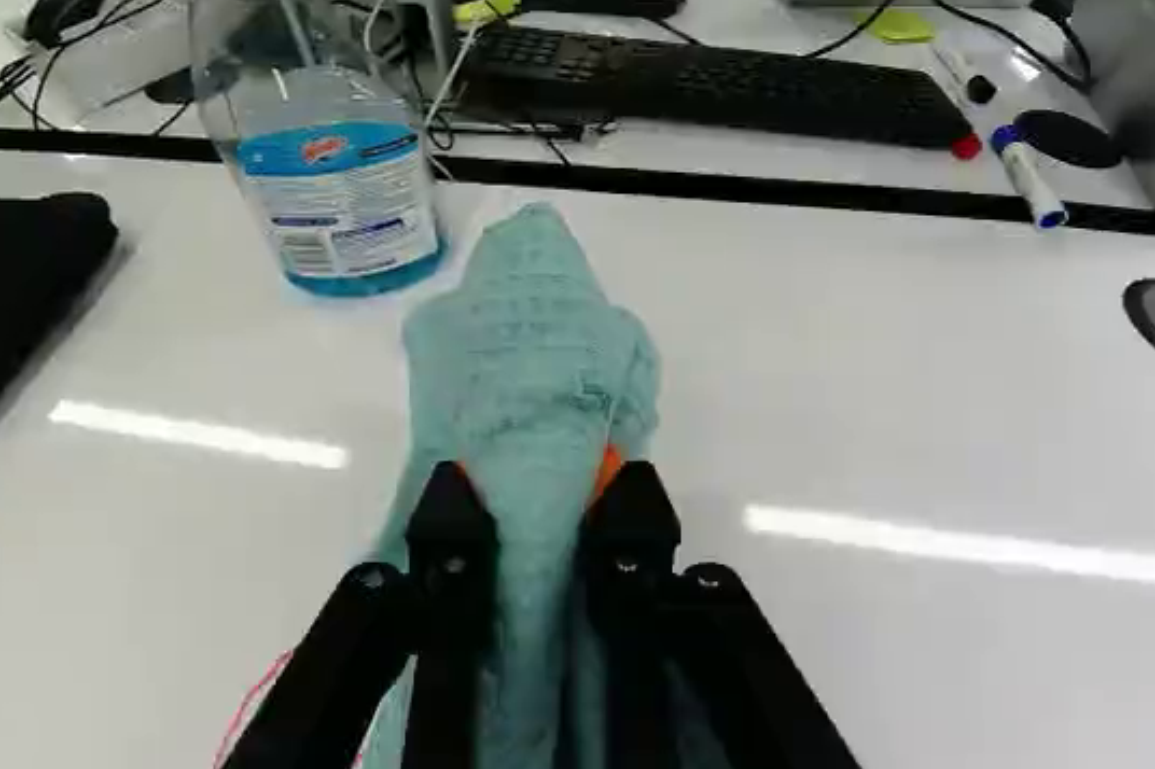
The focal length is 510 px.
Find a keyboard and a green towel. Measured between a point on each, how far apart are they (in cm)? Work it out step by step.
Keyboard: pixel (544, 72), depth ≈ 45.5 cm
Green towel: pixel (533, 373), depth ≈ 15.3 cm
Difference in the image plane ≈ 26.0 cm
Depth difference = 45.5 - 15.3 = 30.2 cm
Straight-line distance = √(difference in the image plane² + depth difference²) = √(26.0² + 30.2²) = 39.9 cm
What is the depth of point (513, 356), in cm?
15.5
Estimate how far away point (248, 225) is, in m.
0.40
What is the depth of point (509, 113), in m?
0.46
